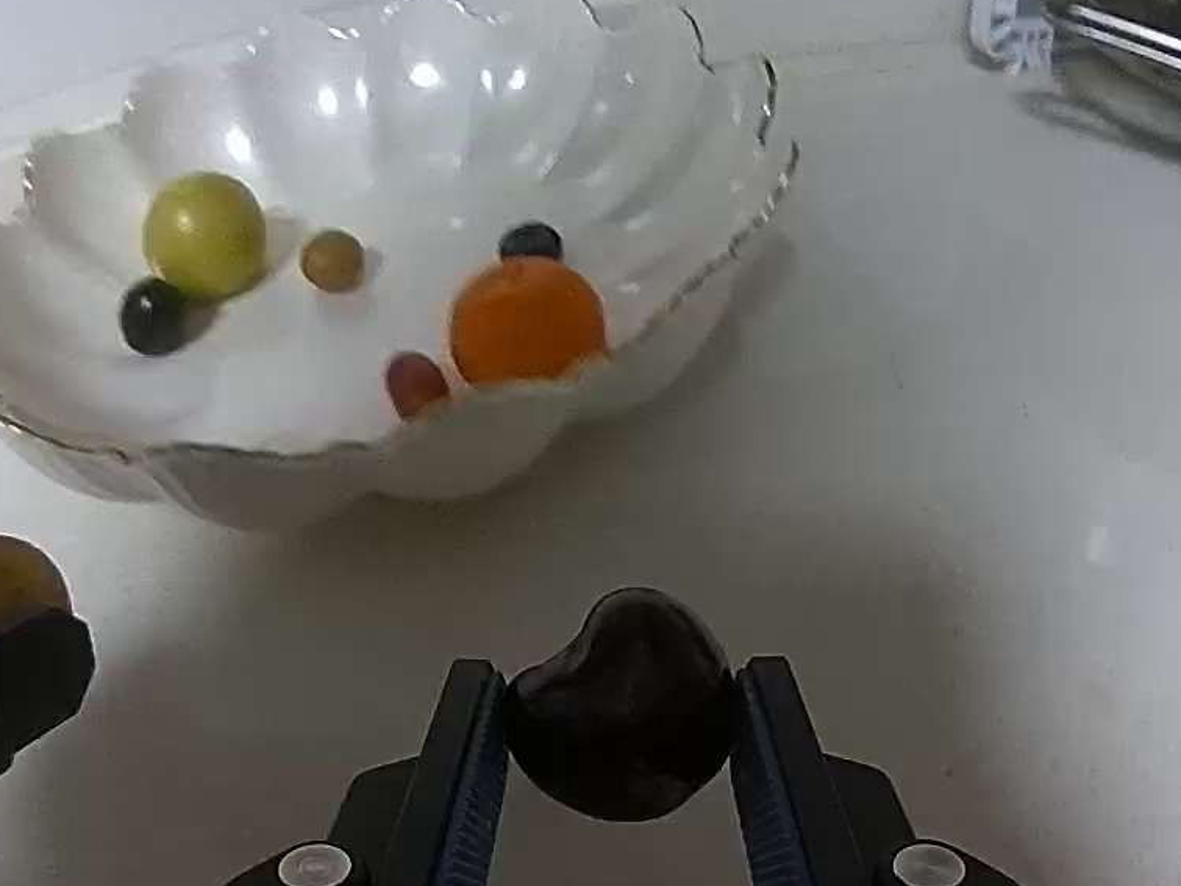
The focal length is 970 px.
To end up at the dark wrinkled fruit at (616, 722), should the blueberry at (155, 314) be nudged left or right?
[A] left [B] right
Answer: B
Hey, the place where the dark wrinkled fruit at (616, 722) is: how would the white scalloped bowl at (425, 124) have to move to get there, in the camera's left/right, up/down and forward/back?
[A] 3.2 inches right, then 6.4 inches up, then 10.9 inches back [B] 3.2 inches left, then 6.4 inches up, then 10.9 inches back [C] 3.2 inches right, then 6.4 inches down, then 10.9 inches back [D] 3.2 inches left, then 6.4 inches down, then 10.9 inches back
Answer: C
Judging by depth from the camera, is the dark wrinkled fruit at (616, 722) farther or closer than the blueberry?
[A] closer [B] farther
Answer: A
